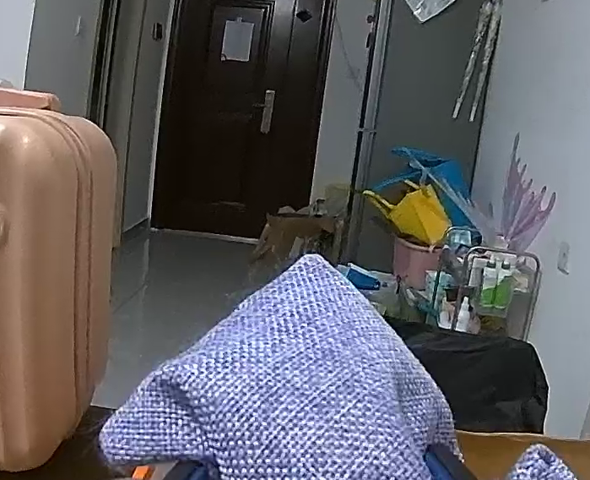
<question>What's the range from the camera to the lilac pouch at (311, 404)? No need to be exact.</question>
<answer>Approx. 13 centimeters.</answer>
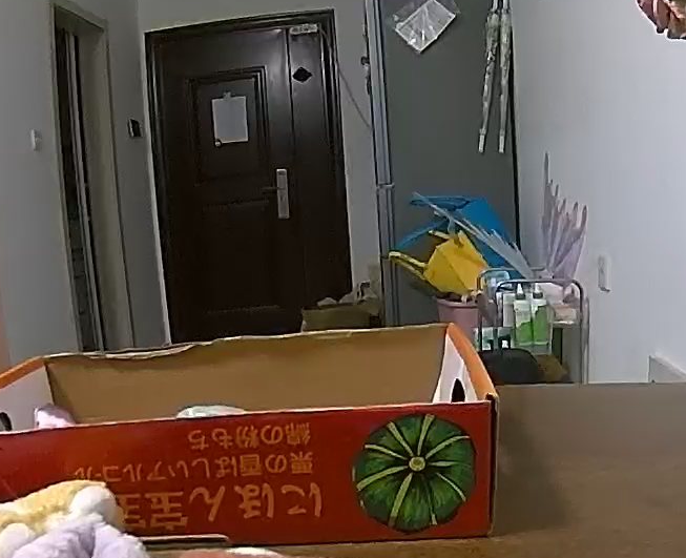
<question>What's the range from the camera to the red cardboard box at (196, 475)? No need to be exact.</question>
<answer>Approx. 37 centimeters.</answer>
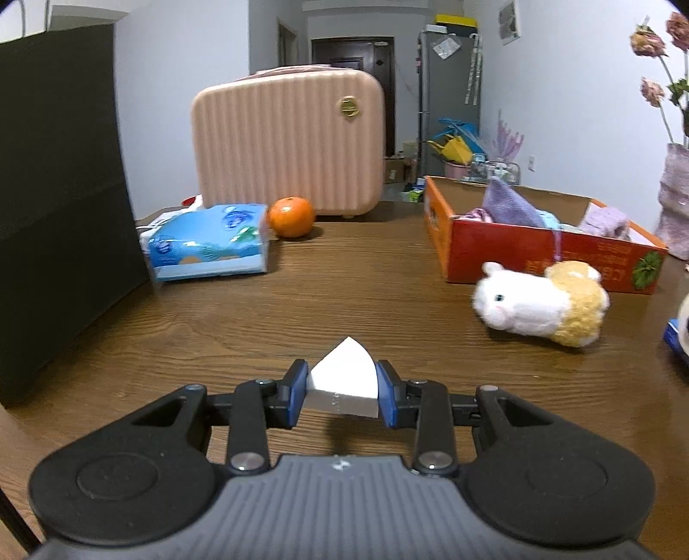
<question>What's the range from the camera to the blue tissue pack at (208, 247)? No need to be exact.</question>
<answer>Approx. 32 centimeters.</answer>
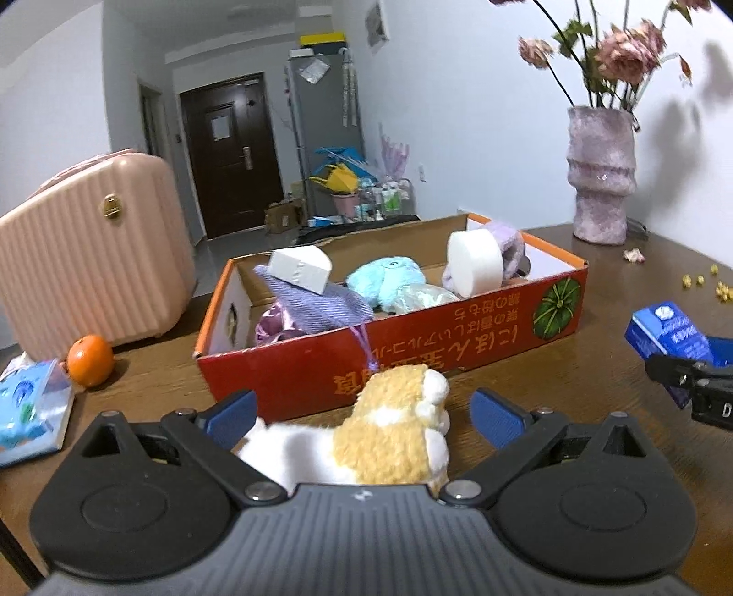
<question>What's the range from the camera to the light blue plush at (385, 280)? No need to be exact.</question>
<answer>Approx. 38 centimeters.</answer>
